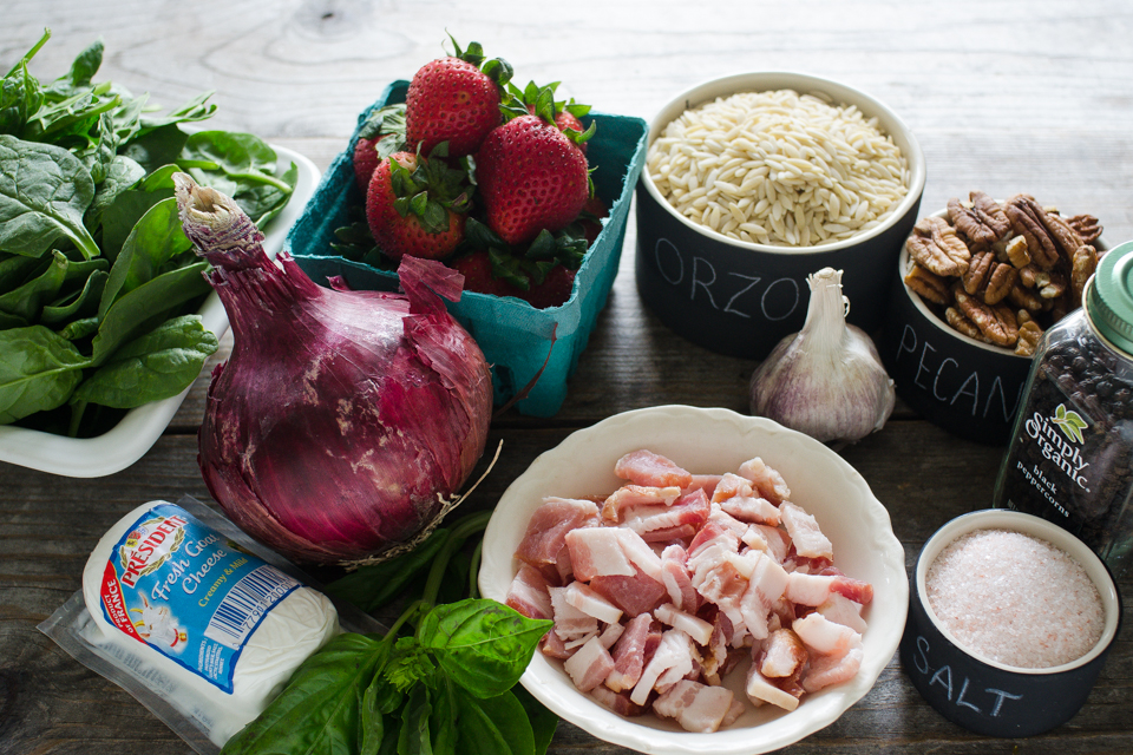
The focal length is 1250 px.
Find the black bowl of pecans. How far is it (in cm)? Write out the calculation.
Pixel: (982, 307)
Opposite edges: (923, 415), (1039, 203)
Size in pixels = √((1039 - 923)² + (415 - 203)²) = 242 px
Physical size ≈ 8.4 cm
Depth = focal length × physical size / size in pixels = 1250 × 8.4 / 242 = 43.4 cm
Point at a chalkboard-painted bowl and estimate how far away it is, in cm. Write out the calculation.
Pixel: (754, 273)
Opposite edges: (653, 310), (919, 150)
Size in pixels = √((919 - 653)² + (310 - 150)²) = 310 px
Physical size ≈ 11.5 cm
Depth = focal length × physical size / size in pixels = 1250 × 11.5 / 310 = 46.4 cm
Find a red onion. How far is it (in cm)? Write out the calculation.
Pixel: (334, 396)
Opposite edges: (178, 174), (412, 534)
Size in pixels = √((412 - 178)² + (534 - 174)²) = 429 px
Physical size ≈ 13.2 cm
Depth = focal length × physical size / size in pixels = 1250 × 13.2 / 429 = 38.5 cm
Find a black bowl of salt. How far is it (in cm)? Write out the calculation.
Pixel: (1007, 622)
Opposite edges: (1000, 735), (1014, 511)
Size in pixels = √((1014 - 1000)² + (735 - 511)²) = 224 px
Physical size ≈ 6.9 cm
Depth = focal length × physical size / size in pixels = 1250 × 6.9 / 224 = 38.5 cm
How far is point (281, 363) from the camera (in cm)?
38.2
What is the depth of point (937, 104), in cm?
57.9
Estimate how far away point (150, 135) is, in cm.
47.2
